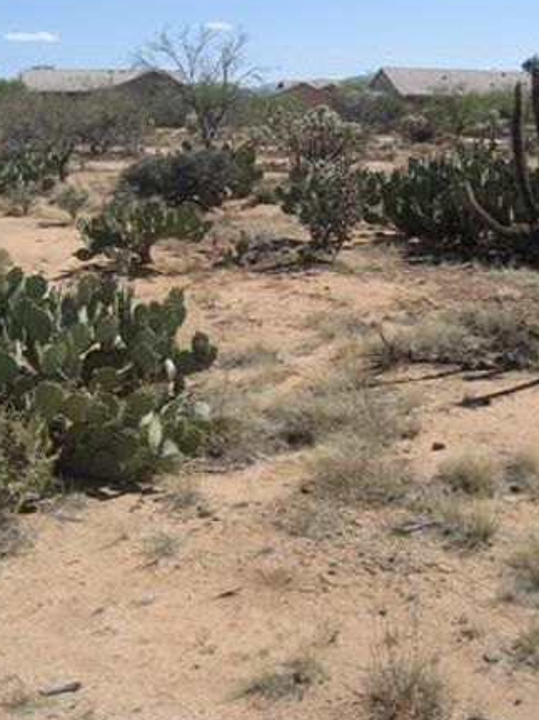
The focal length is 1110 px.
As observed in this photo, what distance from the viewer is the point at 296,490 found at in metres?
6.29

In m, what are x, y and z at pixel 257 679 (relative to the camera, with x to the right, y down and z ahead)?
(-0.04, 1.21, 4.27)

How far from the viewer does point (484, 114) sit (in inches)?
2170

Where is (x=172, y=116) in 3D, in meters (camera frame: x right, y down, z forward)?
(-4.69, -11.80, 53.05)

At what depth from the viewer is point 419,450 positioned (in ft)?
22.8

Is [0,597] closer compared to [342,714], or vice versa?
[342,714]

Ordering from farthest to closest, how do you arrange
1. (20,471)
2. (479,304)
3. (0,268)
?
(0,268), (479,304), (20,471)

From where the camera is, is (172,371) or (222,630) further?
(172,371)

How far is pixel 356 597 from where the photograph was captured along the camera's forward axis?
4.97m

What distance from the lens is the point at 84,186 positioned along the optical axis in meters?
24.6

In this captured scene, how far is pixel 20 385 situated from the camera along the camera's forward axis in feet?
21.3

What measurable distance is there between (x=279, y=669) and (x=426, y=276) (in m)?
9.35

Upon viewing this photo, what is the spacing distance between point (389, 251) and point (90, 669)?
11.4m

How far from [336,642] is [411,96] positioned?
241ft

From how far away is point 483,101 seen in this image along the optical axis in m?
57.0

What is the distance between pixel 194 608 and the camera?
4.93 m

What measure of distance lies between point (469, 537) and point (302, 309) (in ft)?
19.9

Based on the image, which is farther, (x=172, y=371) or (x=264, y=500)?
(x=172, y=371)

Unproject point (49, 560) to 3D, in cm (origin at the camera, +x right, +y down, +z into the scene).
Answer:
(-106, 96, 540)

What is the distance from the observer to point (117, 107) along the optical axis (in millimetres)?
38691

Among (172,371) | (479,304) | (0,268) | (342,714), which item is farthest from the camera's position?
(0,268)

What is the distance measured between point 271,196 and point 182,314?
13.8 meters

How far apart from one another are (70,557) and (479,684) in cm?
216
